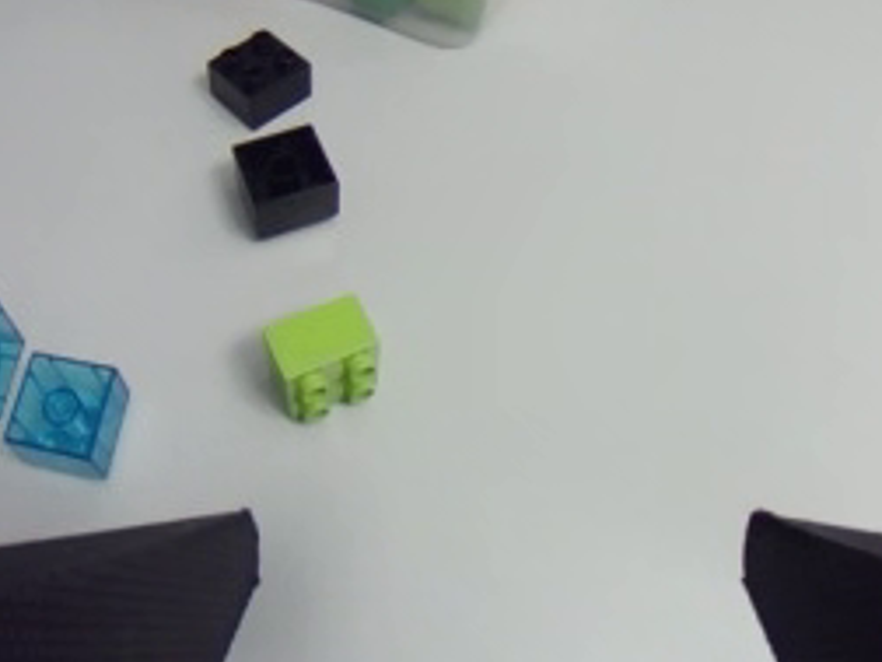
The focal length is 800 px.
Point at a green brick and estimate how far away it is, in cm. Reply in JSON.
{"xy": [320, 345], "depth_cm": 23.3}
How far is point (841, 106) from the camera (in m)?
0.386
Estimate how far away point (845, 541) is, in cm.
8.0
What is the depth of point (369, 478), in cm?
24.7
